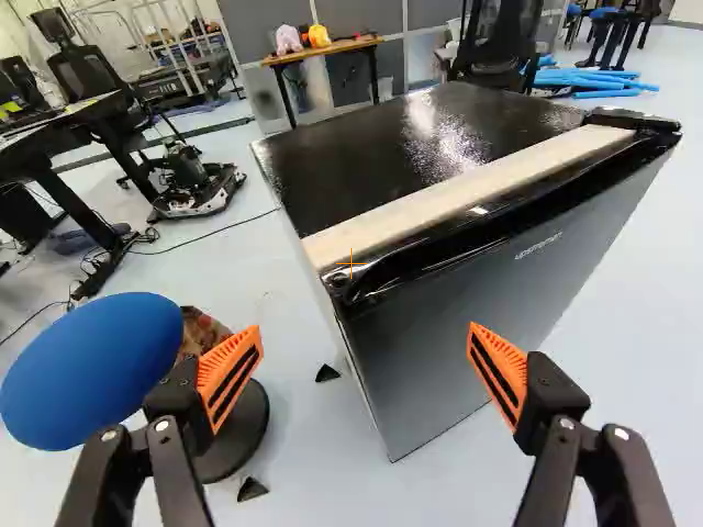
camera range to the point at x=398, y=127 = 41.6 cm.
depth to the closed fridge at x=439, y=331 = 31.9 cm.
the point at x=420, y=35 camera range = 259.4 cm.
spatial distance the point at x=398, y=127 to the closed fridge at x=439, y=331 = 31.8 cm.
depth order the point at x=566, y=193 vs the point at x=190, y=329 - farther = The point at x=190, y=329.
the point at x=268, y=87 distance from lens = 275.7 cm.
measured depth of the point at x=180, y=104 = 442.8 cm.
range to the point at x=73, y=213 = 136.7 cm.
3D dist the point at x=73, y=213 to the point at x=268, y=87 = 222.4 cm.
